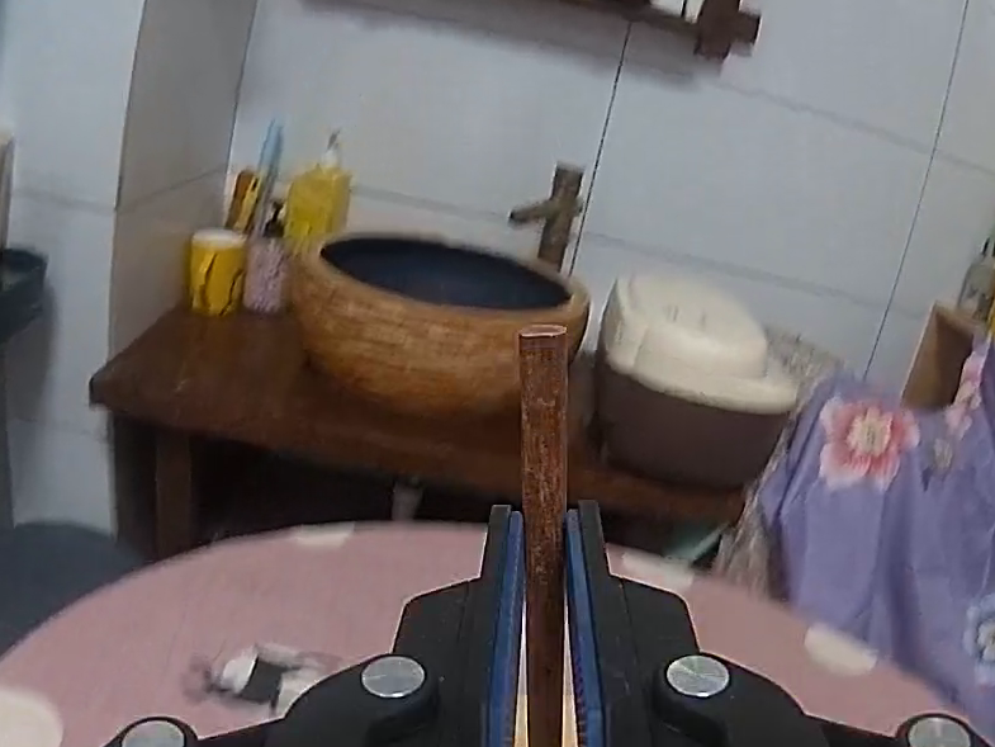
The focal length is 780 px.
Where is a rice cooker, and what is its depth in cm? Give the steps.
Position in the image: (693, 401)
Edges: (599, 360), (792, 408)
Apparent size = √((792 - 599)² + (408 - 360)²) = 199 px
Actual size ≈ 23.0 cm
Depth = focal length × actual size / apparent size = 780 × 23.0 / 199 = 90.2 cm
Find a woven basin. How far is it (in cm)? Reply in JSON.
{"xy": [412, 321], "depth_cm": 84.7}
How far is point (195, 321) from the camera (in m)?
1.037
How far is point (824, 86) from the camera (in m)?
1.227
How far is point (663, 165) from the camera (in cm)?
125.3
